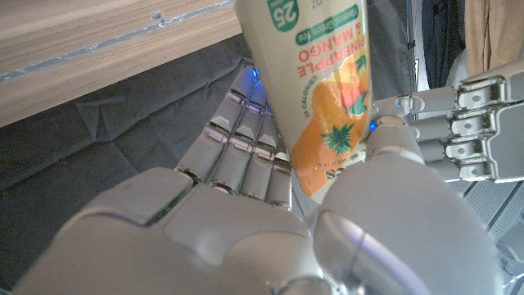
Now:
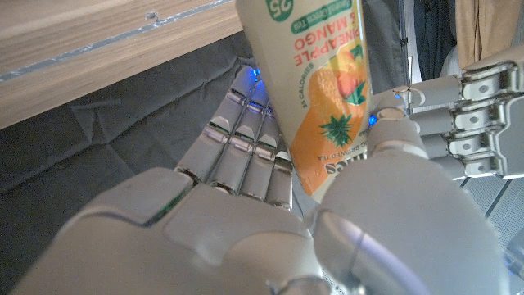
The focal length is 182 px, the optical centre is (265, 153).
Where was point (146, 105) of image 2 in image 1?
[151, 103]
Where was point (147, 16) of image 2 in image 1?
[153, 16]
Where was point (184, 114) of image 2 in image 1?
[188, 113]
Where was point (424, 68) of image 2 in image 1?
[431, 71]
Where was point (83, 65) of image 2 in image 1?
[89, 64]
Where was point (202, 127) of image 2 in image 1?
[203, 127]
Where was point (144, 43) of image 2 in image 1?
[149, 43]
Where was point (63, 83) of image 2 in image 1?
[69, 81]
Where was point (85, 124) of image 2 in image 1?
[90, 121]
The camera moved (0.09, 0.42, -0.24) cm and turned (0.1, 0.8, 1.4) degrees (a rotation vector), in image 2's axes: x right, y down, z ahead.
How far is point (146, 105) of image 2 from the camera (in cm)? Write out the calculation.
Match in image 1: (151, 103)
Lens distortion: small
With the camera's turn undone = (151, 103) rotated by (-0.1, -0.8, -1.4) degrees = (146, 106)
Shift in y = 106 − 105 = 1 px, too small to triangulate
Depth by eye ≈ 46.3 cm
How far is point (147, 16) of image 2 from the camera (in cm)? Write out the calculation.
Match in image 1: (153, 16)
Lens distortion: small, but non-square pixels can throw off triangulation
Depth by eye ≈ 20.0 cm
